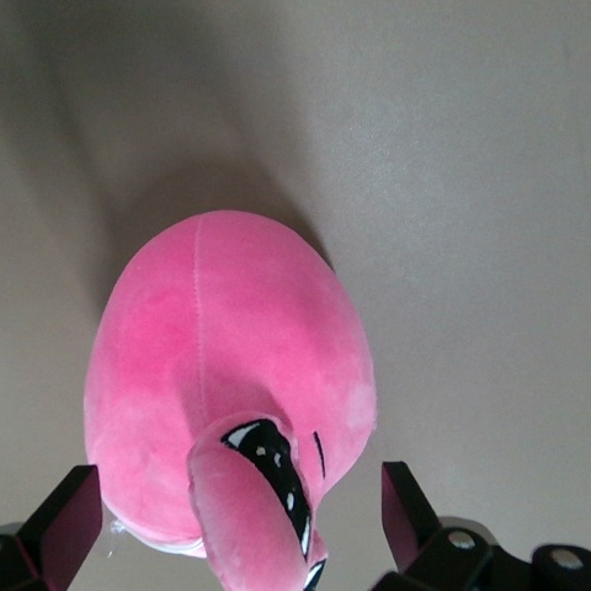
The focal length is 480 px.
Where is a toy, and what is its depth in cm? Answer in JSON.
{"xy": [229, 400], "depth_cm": 17.9}
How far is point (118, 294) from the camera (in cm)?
21.8
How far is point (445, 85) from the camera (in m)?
0.25
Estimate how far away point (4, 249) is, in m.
0.30
